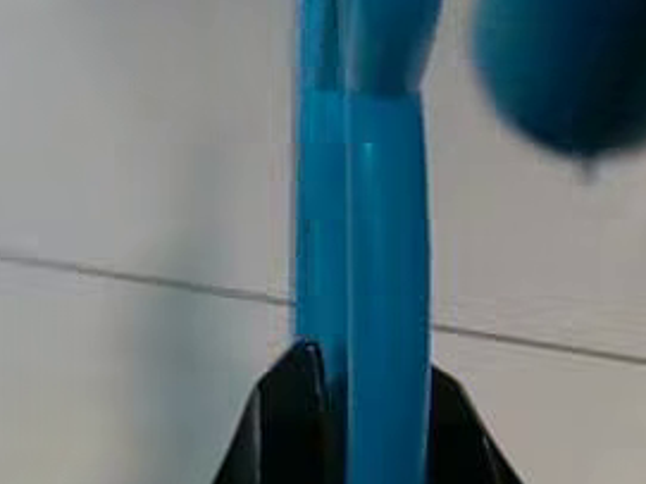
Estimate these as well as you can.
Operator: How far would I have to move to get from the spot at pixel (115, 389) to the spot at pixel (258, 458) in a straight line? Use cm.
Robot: 82.3
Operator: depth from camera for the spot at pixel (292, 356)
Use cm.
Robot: 9.4
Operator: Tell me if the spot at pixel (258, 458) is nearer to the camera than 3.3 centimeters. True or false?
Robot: false
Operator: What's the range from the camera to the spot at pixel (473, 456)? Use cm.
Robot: 8.0
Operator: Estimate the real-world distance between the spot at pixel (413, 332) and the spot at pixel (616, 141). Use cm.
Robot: 5.7
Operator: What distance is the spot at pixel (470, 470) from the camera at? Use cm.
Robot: 7.8
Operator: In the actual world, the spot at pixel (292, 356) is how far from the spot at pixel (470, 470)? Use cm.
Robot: 2.3
